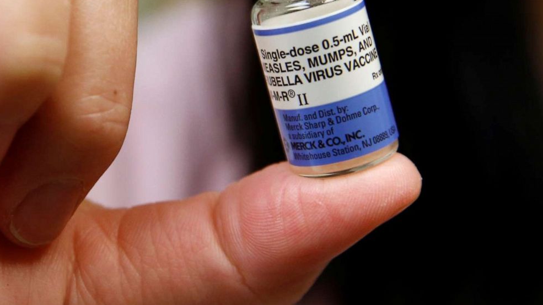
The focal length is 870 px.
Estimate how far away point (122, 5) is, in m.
0.118
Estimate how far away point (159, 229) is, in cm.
13.5
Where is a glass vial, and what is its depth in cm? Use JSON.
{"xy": [315, 43], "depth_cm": 12.6}
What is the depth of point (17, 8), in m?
0.105
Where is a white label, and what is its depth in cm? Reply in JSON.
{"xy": [327, 86], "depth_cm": 12.8}
